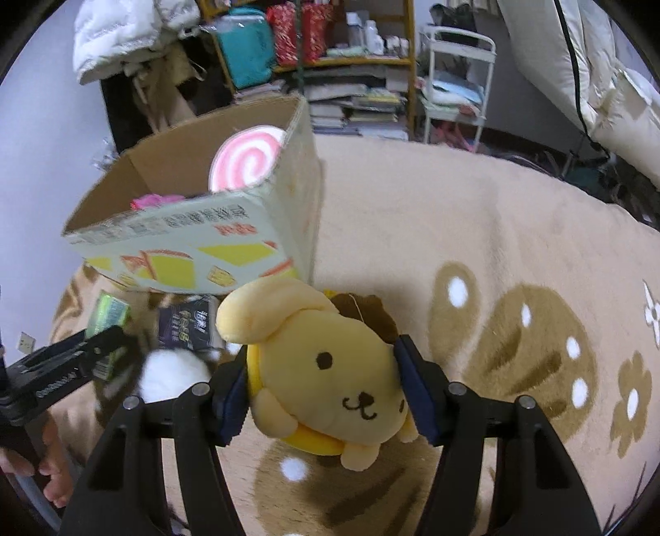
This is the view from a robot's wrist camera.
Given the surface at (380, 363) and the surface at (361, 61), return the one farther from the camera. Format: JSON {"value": "surface at (361, 61)"}
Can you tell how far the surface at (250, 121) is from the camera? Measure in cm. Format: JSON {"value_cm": 21.0}
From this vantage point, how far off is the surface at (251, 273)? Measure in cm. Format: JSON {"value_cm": 17.9}
